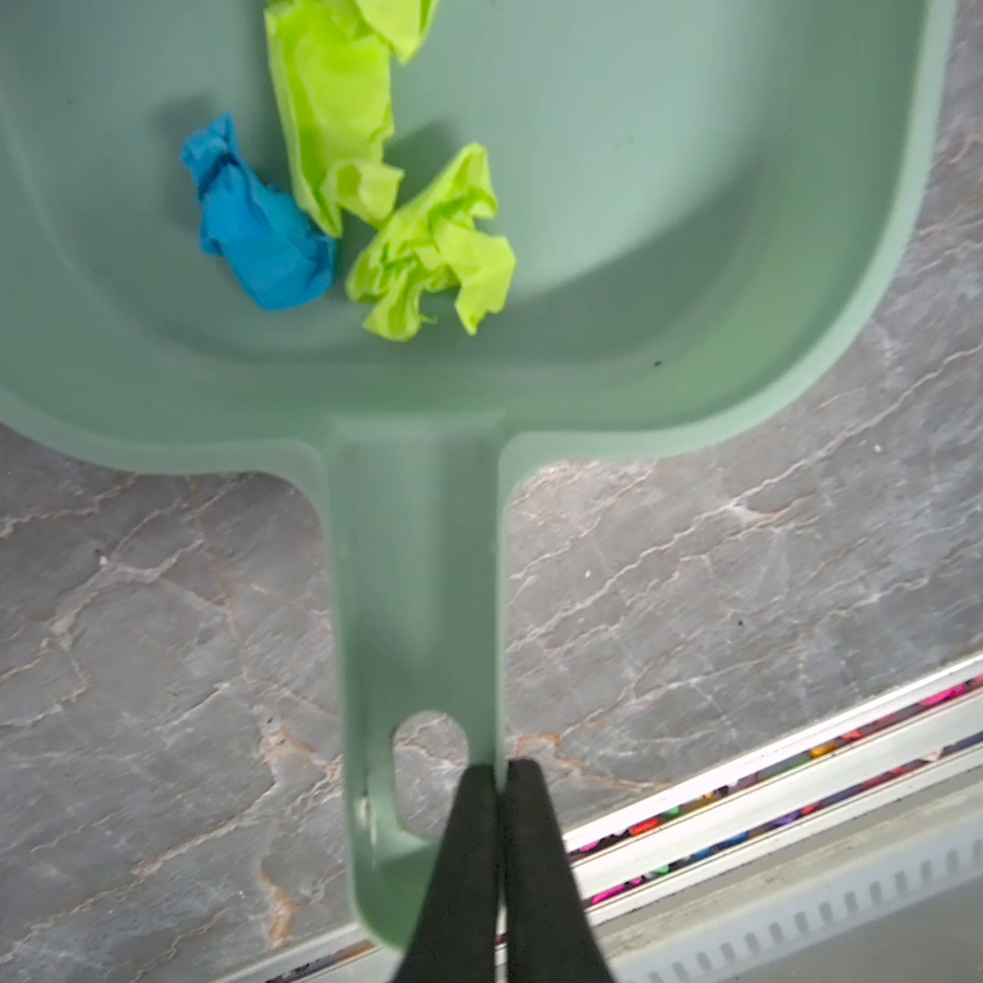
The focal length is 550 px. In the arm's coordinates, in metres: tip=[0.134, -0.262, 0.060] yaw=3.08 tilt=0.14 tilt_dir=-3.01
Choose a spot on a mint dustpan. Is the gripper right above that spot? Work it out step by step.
Mint dustpan: at (672, 256)
Where the gripper would land: (454, 604)
Gap right in the picture ≈ 0.042 m
Gap up in the picture ≈ 0.078 m
Picture right, in the arm's axes = (cos(yaw), sin(yaw)) = (cos(3.08), sin(3.08)) = (-0.998, 0.062)
Picture up, in the arm's axes = (-sin(yaw), cos(yaw)) = (-0.062, -0.998)
Move = gap right × picture right + gap up × picture up = 0.042 × (-0.998, 0.062) + 0.078 × (-0.062, -0.998) = (-0.047, -0.075) m
New position = tip + move = (0.134, -0.262) + (-0.047, -0.075) = (0.087, -0.337) m
Length of the move = √((-0.047)² + (-0.075)²) = 0.089 m
Lined up (within 0.02 m)? 0.089 ≥ 0.02, so no
